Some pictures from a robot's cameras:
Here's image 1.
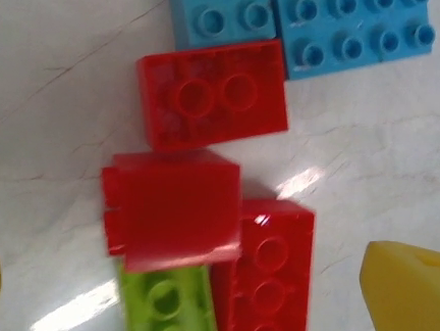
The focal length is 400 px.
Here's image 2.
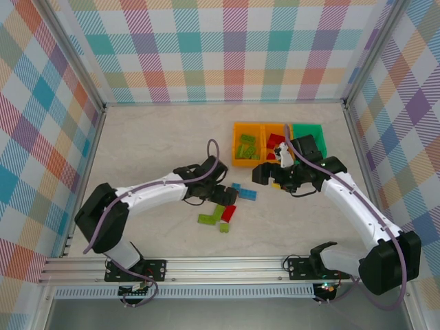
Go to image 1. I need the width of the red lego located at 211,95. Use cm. 3 cm
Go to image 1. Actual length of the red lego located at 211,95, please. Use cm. 5 cm
